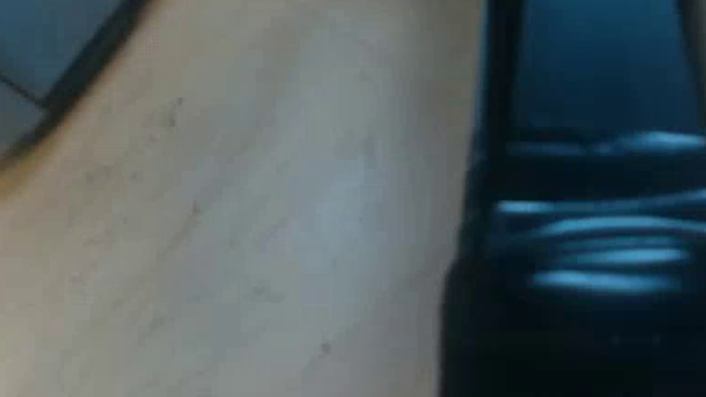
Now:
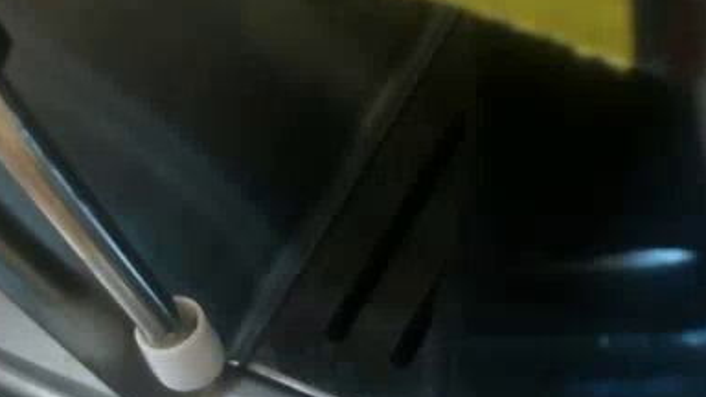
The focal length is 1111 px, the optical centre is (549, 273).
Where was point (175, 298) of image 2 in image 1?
out of view
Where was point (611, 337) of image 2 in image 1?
moved
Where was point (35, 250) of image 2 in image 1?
out of view
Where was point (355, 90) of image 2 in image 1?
out of view
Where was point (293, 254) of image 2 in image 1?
out of view
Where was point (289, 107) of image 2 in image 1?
out of view
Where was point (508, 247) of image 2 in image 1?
moved
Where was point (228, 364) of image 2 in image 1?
out of view
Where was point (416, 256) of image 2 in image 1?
out of view
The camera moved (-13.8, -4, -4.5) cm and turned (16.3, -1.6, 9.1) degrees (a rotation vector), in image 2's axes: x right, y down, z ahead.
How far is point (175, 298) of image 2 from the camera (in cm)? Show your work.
Same point in image 1: out of view, so can't triangulate
Depth by eye ~ 20.4 cm
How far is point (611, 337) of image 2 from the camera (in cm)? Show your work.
Same point in image 1: it moved, so can't triangulate
Depth by eye ~ 8.8 cm
